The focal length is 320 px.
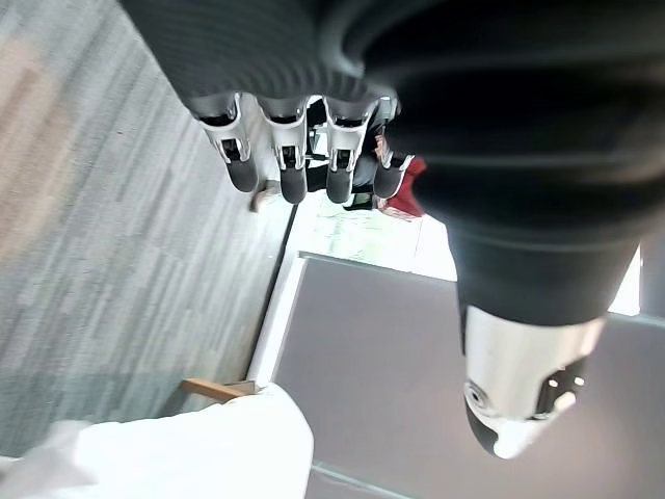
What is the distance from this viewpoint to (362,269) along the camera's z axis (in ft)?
6.113

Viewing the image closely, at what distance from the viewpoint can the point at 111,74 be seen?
2.275 feet

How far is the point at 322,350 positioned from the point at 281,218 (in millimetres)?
746

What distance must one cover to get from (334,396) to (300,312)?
485mm

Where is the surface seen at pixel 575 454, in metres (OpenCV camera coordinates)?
(1.122, 0.888, 1.541)

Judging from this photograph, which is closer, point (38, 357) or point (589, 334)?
point (589, 334)

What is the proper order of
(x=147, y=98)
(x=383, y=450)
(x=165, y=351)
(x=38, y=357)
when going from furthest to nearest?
(x=383, y=450) → (x=165, y=351) → (x=147, y=98) → (x=38, y=357)

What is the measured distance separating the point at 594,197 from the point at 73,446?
21.24 inches

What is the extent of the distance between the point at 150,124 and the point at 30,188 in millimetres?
317

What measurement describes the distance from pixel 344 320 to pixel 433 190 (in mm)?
1751

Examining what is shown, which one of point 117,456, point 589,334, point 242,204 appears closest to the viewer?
point 589,334

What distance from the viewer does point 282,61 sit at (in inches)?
2.91

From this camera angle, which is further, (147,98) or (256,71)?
(147,98)

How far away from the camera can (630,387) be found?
1580mm

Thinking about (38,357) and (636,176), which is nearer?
(636,176)

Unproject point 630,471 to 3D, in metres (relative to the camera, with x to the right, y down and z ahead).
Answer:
(1.360, 0.951, 1.497)

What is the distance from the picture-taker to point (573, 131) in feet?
0.187

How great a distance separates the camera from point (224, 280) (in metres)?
1.299

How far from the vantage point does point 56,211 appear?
2.155ft

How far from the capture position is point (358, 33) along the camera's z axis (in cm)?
6.2

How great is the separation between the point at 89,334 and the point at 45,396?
0.492 feet

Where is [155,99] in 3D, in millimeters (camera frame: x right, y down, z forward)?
(-453, -417, 810)

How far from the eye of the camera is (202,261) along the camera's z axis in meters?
1.137
